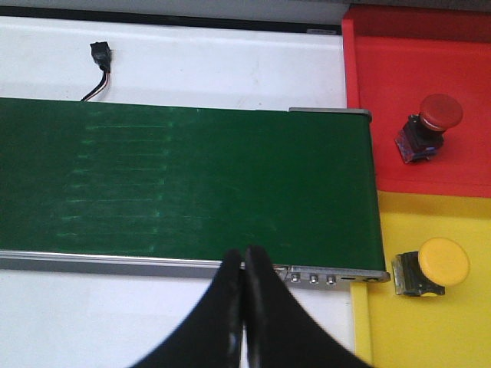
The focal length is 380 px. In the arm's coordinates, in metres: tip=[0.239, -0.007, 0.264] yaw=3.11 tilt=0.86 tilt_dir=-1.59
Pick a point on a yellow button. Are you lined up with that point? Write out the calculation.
Yellow button: pixel (443, 261)
Going straight down, the gripper lands at: (256, 347)
Gap right in the picture ≈ 0.146 m
Gap up in the picture ≈ 0.055 m
Picture right, in the arm's axes = (cos(yaw), sin(yaw)) = (cos(3.11), sin(3.11)) = (-1.000, 0.032)
Picture up, in the arm's axes = (-sin(yaw), cos(yaw)) = (-0.032, -1.000)
Move = gap right × picture right + gap up × picture up = 0.146 × (-1.000, 0.032) + 0.055 × (-0.032, -1.000) = (-0.148, -0.050) m
New position = tip + move = (0.239, -0.007) + (-0.148, -0.050) = (0.091, -0.057) m
Length of the move = √((-0.148)² + (-0.050)²) = 0.156 m
Lined up (within 0.02 m)? 0.156 ≥ 0.02, so no
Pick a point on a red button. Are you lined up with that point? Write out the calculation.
Red button: pixel (442, 113)
Going straight down, the gripper lands at: (256, 347)
Gap right in the picture ≈ 0.178 m
Gap up in the picture ≈ 0.192 m
Picture right, in the arm's axes = (cos(yaw), sin(yaw)) = (cos(3.11), sin(3.11)) = (-1.000, 0.032)
Picture up, in the arm's axes = (-sin(yaw), cos(yaw)) = (-0.032, -1.000)
Move = gap right × picture right + gap up × picture up = 0.178 × (-1.000, 0.032) + 0.192 × (-0.032, -1.000) = (-0.184, -0.186) m
New position = tip + move = (0.239, -0.007) + (-0.184, -0.186) = (0.055, -0.193) m
Length of the move = √((-0.184)² + (-0.186)²) = 0.262 m
Lined up (within 0.02 m)? 0.262 ≥ 0.02, so no
